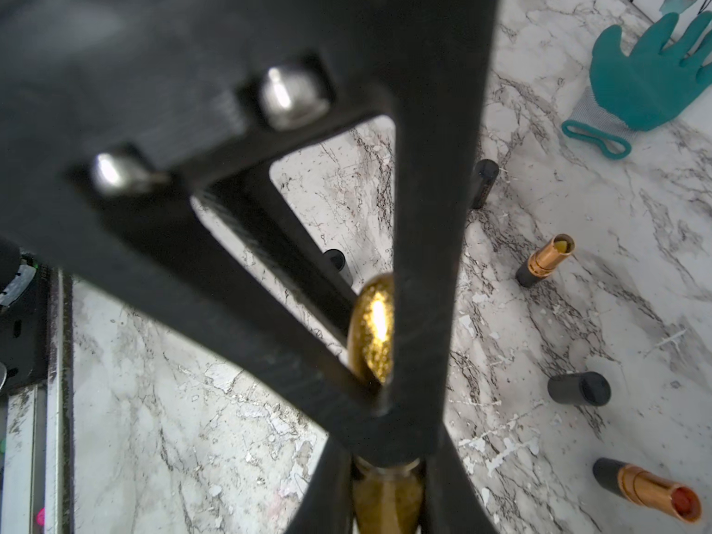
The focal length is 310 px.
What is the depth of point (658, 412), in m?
0.233
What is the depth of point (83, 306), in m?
0.278
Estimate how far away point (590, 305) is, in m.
0.264
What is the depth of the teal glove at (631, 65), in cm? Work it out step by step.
Physical span ~ 12.4 cm
Opposite edges: (602, 32), (675, 116)
Apparent span = sqrt((675 - 602)**2 + (116 - 32)**2) = 111 px
Depth = focal length * physical span / apparent span = 310 * 12.4 / 111 = 34.6 cm
